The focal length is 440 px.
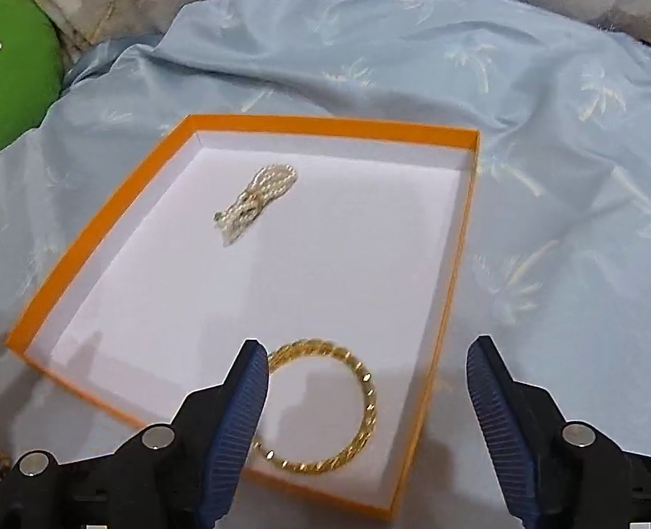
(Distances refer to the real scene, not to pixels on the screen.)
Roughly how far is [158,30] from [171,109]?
16.5cm

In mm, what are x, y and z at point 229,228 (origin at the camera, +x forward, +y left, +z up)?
(261, 57, 21)

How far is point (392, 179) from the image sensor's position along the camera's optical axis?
264 millimetres

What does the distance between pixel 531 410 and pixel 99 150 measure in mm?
385

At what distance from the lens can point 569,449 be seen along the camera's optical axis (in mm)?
68

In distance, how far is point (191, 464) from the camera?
0.073 m

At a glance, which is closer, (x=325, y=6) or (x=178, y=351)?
(x=178, y=351)

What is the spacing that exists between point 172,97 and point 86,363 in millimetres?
260

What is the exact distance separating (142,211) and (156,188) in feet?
0.066

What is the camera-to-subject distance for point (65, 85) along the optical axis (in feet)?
1.637

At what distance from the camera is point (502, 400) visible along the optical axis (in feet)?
0.287

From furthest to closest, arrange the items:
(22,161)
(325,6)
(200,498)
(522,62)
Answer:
1. (22,161)
2. (325,6)
3. (522,62)
4. (200,498)

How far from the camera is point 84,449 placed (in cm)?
17.9

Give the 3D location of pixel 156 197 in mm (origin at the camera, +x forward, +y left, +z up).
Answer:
(288, 116, 44)

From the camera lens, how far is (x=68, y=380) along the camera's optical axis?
0.206 metres

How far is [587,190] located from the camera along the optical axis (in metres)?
0.215

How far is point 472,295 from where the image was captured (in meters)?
0.202

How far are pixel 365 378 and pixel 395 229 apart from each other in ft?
0.290

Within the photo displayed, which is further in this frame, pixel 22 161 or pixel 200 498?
pixel 22 161

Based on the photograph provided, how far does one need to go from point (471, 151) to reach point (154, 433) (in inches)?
8.91

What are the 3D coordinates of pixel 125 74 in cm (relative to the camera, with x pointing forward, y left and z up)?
(41.7, 22.1, 20.0)

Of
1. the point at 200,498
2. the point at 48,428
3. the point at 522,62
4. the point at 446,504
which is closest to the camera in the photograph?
the point at 200,498

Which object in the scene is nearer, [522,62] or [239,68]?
[522,62]
